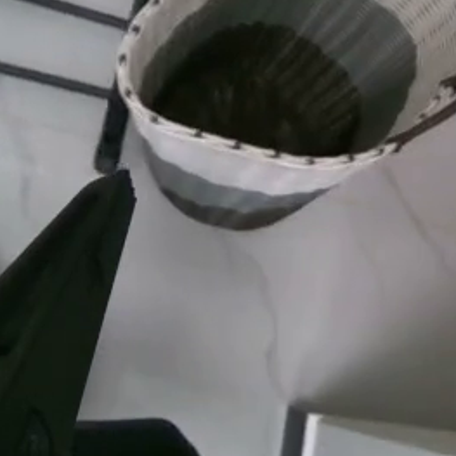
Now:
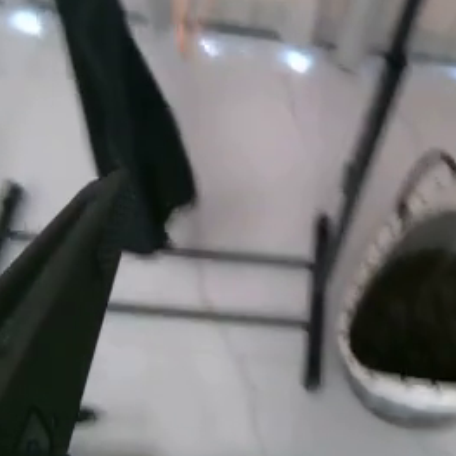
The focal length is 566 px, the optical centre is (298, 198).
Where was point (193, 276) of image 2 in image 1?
out of view
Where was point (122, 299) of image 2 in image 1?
out of view
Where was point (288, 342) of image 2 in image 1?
[85, 112]
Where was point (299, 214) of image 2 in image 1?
out of view
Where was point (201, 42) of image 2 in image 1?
out of view
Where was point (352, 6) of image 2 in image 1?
out of view
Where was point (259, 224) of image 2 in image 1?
out of view
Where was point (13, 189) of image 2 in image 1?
out of view
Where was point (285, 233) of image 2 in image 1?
out of view
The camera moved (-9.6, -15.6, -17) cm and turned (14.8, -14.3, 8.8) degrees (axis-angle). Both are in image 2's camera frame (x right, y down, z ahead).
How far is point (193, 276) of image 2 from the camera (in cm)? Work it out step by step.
Match in image 1: out of view, so can't triangulate
Depth by eye: about 125.4 cm
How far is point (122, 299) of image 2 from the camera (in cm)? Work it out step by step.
Match in image 1: out of view, so can't triangulate
Depth by eye: about 121.0 cm
